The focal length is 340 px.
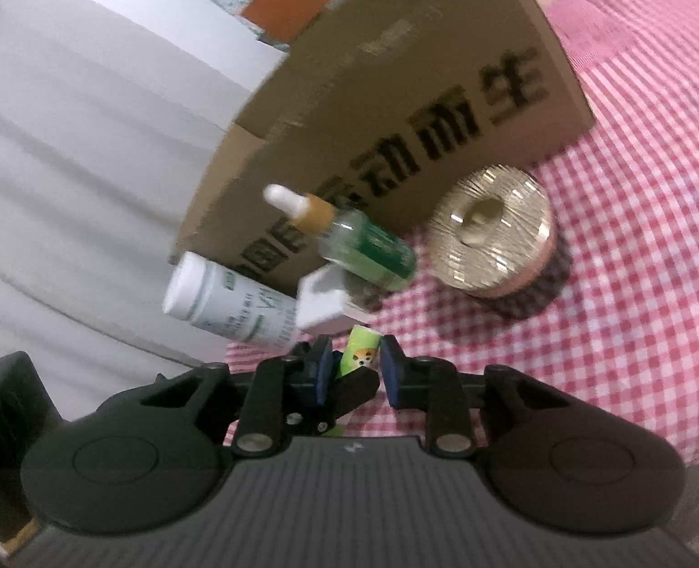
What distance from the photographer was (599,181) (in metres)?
0.138

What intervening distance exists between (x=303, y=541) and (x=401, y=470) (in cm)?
2.2

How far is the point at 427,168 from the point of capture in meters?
0.182

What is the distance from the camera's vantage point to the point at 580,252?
13.9 cm

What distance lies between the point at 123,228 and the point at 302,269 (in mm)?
1167

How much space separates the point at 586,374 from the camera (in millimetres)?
119

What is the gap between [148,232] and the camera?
1.152 metres

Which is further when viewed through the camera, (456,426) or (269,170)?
(269,170)

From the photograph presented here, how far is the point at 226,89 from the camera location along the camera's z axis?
132.5cm

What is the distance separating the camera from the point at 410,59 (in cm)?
12.4

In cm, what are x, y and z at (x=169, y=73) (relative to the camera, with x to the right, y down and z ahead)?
(-86.7, -98.8, 120.8)

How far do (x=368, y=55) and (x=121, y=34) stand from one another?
1750 mm

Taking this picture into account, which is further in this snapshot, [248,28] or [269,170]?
[248,28]

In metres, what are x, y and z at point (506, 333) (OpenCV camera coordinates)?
(0.080, 0.026, 0.159)

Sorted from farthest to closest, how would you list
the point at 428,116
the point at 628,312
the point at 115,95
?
the point at 115,95
the point at 428,116
the point at 628,312

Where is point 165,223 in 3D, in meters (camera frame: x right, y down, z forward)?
(-0.750, -0.240, 1.213)

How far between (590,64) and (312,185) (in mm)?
220

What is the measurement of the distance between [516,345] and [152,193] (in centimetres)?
142.9

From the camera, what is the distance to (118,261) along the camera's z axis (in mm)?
1034

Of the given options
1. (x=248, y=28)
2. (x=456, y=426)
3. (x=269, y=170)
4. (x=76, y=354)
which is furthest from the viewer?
(x=248, y=28)

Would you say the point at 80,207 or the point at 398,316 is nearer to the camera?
the point at 398,316

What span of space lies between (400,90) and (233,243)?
16.8 centimetres

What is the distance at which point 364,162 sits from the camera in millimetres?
180
